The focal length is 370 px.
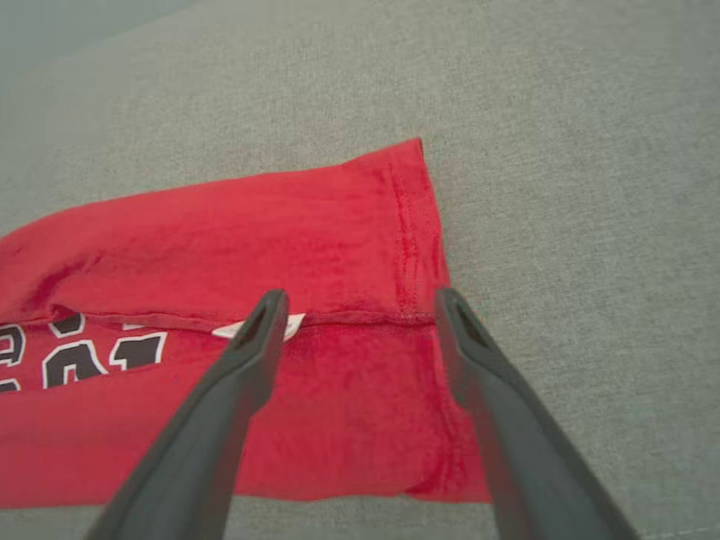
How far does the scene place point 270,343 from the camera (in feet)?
0.286

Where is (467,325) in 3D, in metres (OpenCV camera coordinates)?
(0.026, 0.014, 0.093)

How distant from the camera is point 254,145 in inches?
8.89

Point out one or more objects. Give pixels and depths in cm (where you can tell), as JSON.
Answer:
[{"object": "small white tag", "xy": [295, 323]}, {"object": "garment", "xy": [316, 218], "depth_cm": 17.5}]

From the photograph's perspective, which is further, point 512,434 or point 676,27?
point 676,27

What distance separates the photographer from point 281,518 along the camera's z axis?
16.0 cm

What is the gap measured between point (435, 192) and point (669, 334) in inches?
4.51

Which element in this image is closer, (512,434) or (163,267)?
(512,434)

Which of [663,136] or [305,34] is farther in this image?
[305,34]

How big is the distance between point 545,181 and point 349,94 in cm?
12.6

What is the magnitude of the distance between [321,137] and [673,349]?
19.6 cm

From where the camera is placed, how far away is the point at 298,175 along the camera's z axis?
7.55 inches

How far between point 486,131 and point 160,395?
207 mm

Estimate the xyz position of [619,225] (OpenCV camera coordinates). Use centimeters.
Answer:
(11.5, -2.0, 16.6)

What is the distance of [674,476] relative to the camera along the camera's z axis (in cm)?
13.7

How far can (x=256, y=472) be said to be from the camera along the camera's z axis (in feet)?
0.505

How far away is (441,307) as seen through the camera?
0.334 feet

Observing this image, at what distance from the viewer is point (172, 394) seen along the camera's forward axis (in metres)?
0.164
